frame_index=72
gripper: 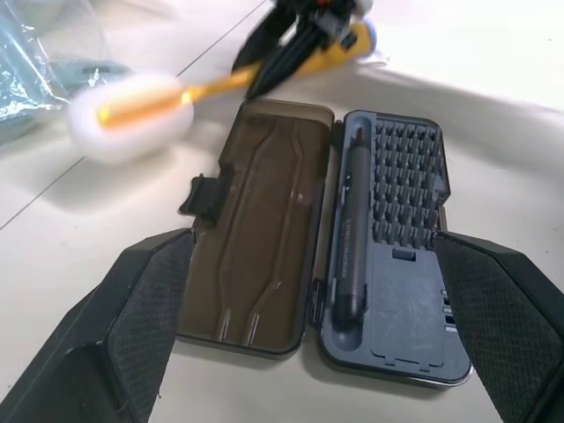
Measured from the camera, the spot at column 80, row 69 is 312 millimetres away.
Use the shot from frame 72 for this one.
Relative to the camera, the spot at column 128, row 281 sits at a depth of 67 millimetres.
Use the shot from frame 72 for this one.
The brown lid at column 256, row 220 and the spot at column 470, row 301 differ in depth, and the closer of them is the spot at column 470, row 301.
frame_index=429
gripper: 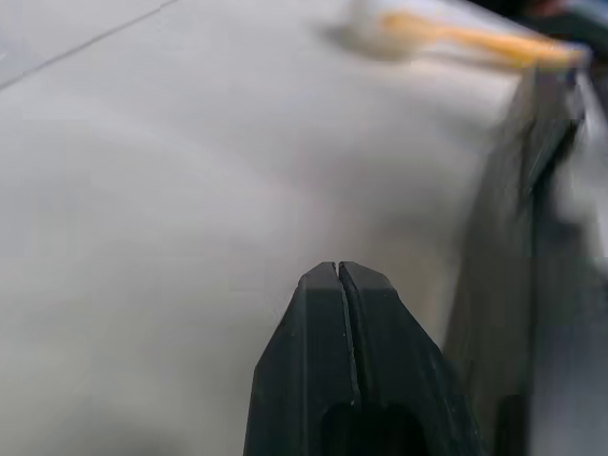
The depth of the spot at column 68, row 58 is 238 millimetres.
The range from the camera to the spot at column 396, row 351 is 64 millimetres.
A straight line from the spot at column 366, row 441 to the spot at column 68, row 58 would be 260 millimetres long.
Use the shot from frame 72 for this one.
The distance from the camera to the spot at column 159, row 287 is 75 millimetres.
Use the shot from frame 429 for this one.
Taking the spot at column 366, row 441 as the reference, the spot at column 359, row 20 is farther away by 308 millimetres.
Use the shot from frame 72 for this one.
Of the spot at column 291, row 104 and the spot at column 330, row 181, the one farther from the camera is the spot at column 291, row 104.
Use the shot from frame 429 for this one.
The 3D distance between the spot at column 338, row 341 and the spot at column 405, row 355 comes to 10 millimetres.
